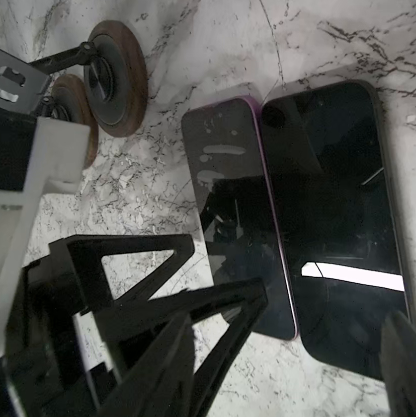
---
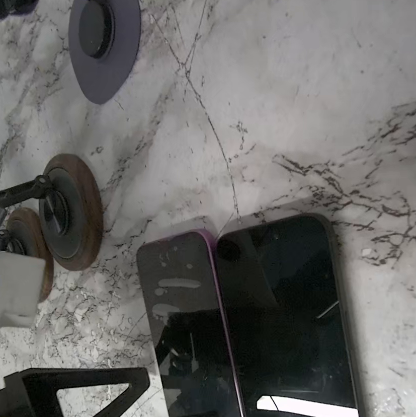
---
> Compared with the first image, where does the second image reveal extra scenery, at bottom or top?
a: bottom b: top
b
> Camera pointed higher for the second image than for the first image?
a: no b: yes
b
